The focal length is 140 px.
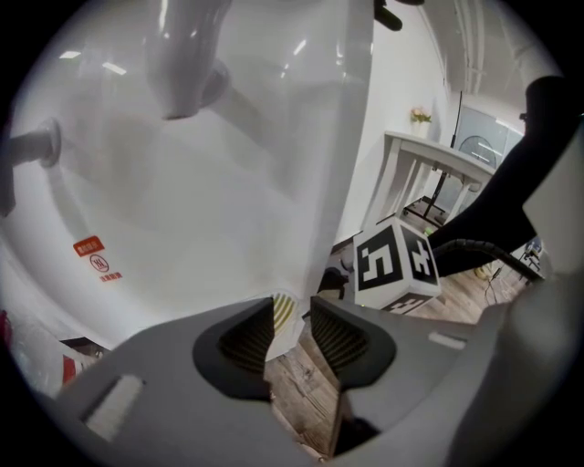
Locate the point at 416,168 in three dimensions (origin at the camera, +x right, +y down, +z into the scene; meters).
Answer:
(1.211, -0.629, 1.021)

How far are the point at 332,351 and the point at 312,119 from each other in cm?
14.5

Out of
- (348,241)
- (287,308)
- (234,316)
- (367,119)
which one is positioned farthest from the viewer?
(348,241)

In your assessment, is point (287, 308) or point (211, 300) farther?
point (287, 308)

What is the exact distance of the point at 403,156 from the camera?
31.58 inches

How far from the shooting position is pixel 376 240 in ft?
0.374

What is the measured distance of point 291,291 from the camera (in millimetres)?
167

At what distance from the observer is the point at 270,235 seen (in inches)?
4.53

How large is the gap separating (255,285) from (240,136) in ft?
0.453

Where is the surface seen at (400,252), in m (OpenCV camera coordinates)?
(0.078, 0.015, 0.086)

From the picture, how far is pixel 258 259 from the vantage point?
124mm

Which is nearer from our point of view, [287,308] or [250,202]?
[250,202]

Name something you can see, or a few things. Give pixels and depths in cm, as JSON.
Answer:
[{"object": "yellow-striped sticker", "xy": [284, 311], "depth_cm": 15.1}]

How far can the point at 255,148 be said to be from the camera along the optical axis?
0.074m

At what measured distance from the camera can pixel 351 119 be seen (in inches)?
2.58

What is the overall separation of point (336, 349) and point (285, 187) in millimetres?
114

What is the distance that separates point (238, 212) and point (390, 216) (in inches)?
61.86

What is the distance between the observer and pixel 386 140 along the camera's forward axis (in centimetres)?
58.6
